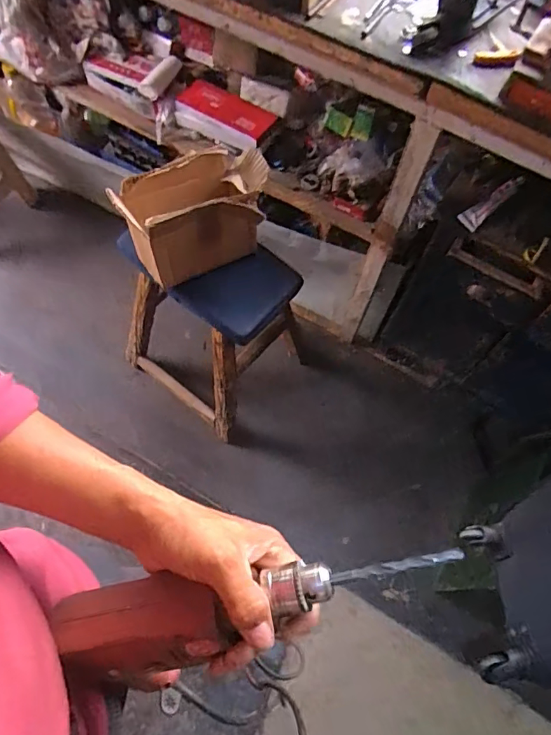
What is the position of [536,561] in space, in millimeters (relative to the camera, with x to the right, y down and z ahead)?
(421, 313, 777)

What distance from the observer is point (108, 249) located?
1347 mm

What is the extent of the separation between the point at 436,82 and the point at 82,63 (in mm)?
827

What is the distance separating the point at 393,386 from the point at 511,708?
0.745 meters

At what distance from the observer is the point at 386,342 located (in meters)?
1.271

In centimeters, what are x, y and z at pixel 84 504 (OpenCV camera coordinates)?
(-12.8, 9.3, 32.7)

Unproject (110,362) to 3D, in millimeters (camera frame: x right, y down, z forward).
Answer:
(-448, -13, 1321)

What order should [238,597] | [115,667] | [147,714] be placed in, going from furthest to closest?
[147,714]
[115,667]
[238,597]

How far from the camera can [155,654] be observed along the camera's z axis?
32.1 cm

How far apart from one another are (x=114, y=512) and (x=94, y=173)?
3.785ft

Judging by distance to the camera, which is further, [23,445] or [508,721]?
[508,721]

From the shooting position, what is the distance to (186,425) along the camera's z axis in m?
1.209

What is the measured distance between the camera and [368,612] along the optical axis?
111.1cm

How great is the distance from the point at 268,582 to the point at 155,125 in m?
1.095

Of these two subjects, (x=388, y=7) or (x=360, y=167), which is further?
(x=360, y=167)

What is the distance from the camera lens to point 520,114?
68.3 centimetres

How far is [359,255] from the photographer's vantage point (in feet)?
3.558

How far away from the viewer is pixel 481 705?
1.027 m

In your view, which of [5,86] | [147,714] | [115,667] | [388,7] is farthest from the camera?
[5,86]

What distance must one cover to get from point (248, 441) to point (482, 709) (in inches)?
30.21

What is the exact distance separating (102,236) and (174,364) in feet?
1.398

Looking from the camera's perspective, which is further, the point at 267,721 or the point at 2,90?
the point at 2,90

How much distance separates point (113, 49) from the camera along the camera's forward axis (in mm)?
1113
